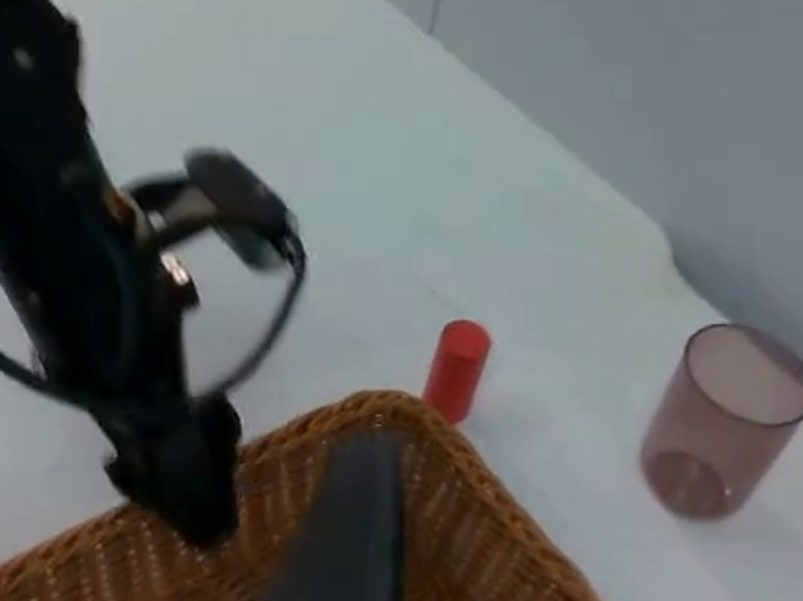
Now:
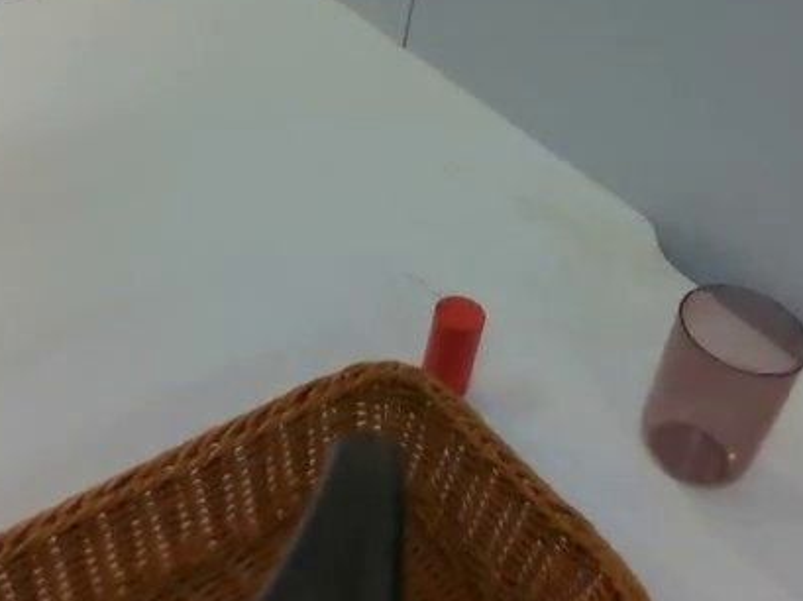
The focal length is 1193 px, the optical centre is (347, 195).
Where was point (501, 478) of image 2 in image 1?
[495, 519]
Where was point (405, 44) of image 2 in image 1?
[430, 31]
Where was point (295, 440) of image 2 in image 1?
[293, 470]
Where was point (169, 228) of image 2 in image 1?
hidden
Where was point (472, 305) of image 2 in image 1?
[479, 330]
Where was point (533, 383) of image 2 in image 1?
[536, 407]
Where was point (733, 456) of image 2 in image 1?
[729, 492]
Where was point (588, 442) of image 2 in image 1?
[586, 471]
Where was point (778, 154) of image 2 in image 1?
[798, 181]
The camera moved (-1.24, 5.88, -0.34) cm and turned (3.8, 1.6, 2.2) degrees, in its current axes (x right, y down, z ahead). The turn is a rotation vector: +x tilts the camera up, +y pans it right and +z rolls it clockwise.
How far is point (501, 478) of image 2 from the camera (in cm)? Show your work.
Match in image 1: (495, 519)
Lens distortion: small
With the camera's turn undone = (495, 519) rotated by (-3.8, -1.6, -2.2) degrees = (478, 599)
Parallax in y = 599 − 478 = 121 px
Pixels from centre = 599 − 195 = 404 px
Depth = (focal length × move down − pixels from centre × move ahead) / parallax = (1193 × 5.88 − 404 × (-0.34)) / 121 = (7014.84 − (-137.36)) / 121 = 7152.2 / 121 = 59.1 cm
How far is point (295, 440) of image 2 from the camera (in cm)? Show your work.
Match in image 1: (293, 470)
Lens distortion: small
With the camera's turn undone = (293, 470) rotated by (-3.8, -1.6, -2.2) degrees = (271, 558)
Parallax in y = 558 − 440 = 118 px
Pixels from centre = 558 − 195 = 363 px
Depth = (focal length × move down − pixels from centre × move ahead) / parallax = (1193 × 5.88 − 363 × (-0.34)) / 118 = (7014.84 − (-123.42)) / 118 = 7138.26 / 118 = 60.5 cm
